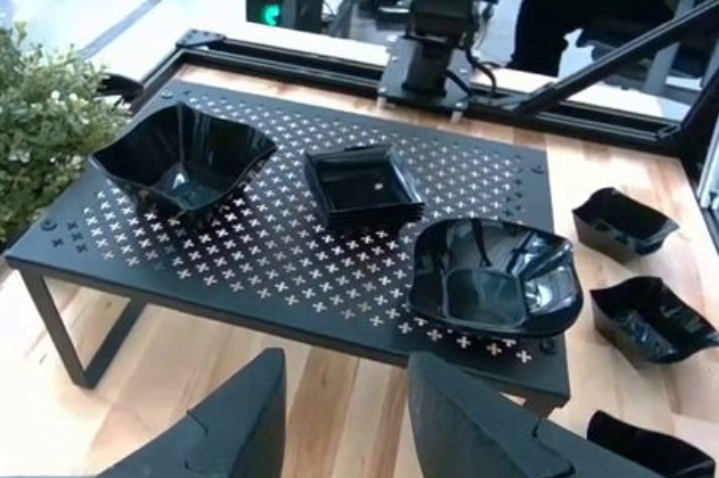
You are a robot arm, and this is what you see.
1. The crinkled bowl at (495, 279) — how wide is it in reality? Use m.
0.086 m
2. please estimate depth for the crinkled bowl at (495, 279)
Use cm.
28.8 cm
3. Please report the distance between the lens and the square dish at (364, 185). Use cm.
34.0 cm
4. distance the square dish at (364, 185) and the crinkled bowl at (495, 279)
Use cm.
10.6 cm
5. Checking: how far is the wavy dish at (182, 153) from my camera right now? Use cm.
35.8 cm
